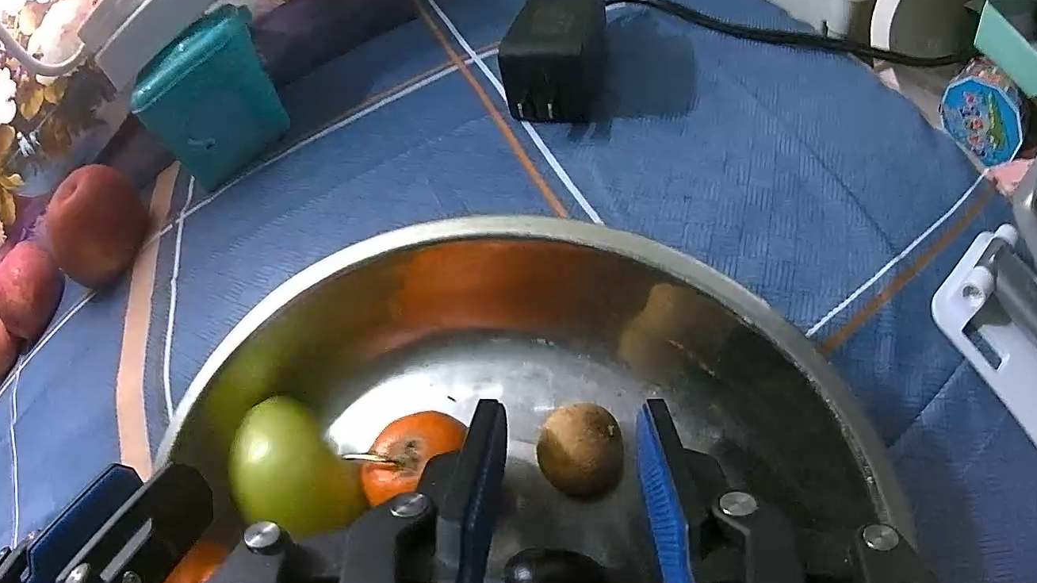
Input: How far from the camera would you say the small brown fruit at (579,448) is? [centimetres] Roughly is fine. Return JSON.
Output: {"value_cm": 12}
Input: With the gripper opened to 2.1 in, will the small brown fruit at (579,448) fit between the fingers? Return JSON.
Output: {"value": true}
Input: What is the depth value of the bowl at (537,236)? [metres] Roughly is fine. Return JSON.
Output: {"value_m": 0.14}
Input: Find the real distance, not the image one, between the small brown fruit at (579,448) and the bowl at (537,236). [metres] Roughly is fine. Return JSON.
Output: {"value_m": 0.06}
